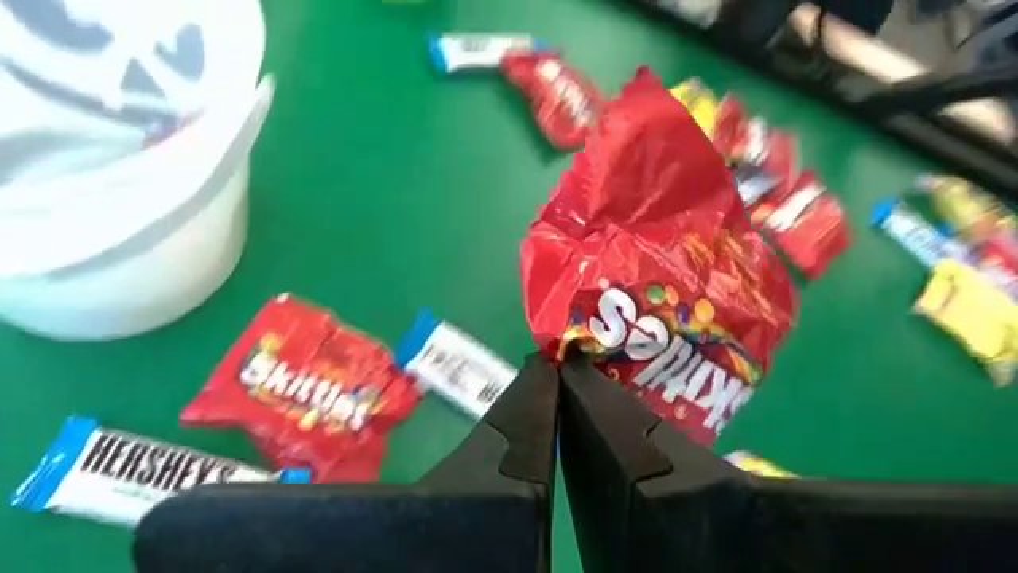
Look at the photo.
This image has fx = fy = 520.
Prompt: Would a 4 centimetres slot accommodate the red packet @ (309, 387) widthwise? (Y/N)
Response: N

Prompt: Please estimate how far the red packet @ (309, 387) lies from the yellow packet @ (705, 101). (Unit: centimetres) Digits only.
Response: 37.4

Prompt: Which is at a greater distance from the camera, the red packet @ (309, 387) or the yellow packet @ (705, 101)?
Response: yellow packet

